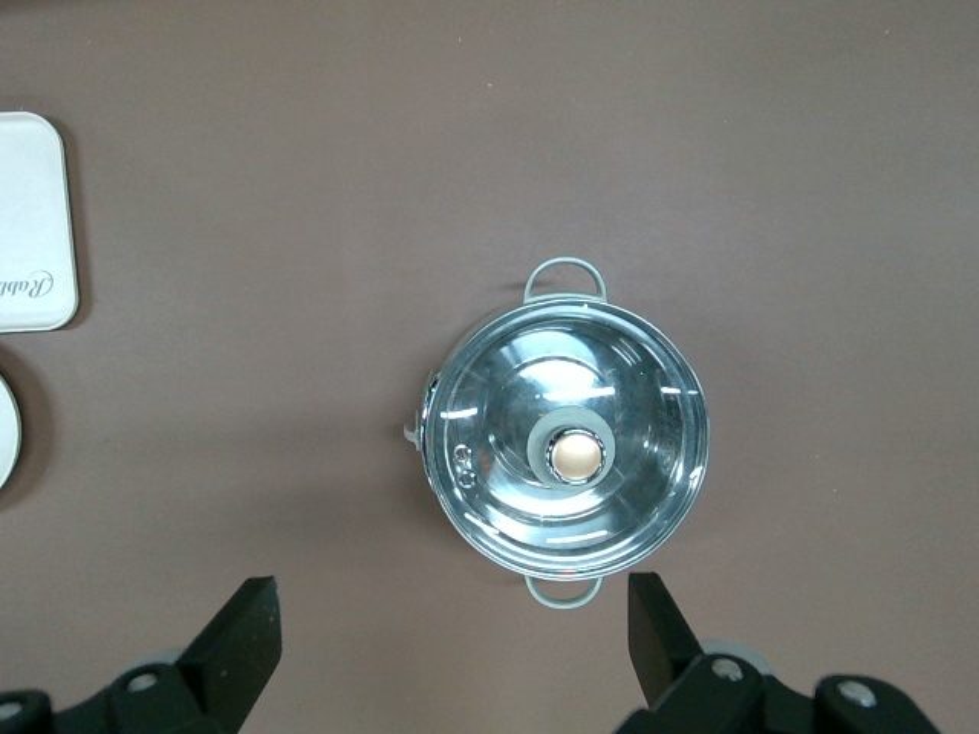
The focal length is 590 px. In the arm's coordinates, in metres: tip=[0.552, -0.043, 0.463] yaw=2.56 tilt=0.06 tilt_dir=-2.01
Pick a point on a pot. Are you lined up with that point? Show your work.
Pot: at (574, 444)
Going straight down, the gripper lands at: (482, 405)
Error right in the picture ≈ 0.072 m
Error up in the picture ≈ -0.013 m
Picture right, in the arm's axes = (cos(yaw), sin(yaw)) = (cos(2.56), sin(2.56)) = (-0.836, 0.549)
Picture up, in the arm's axes = (-sin(yaw), cos(yaw)) = (-0.549, -0.836)
Move = error right × picture right + error up × picture up = 0.072 × (-0.836, 0.549) + (-0.013) × (-0.549, -0.836) = (-0.053, 0.050) m
Target = tip + move = (0.552, -0.043) + (-0.053, 0.050) = (0.499, 0.007) m
Length of the move = √((-0.053)² + 0.050²) = 0.073 m
Lined up (within 0.02 m)? 0.073 ≥ 0.02, so no
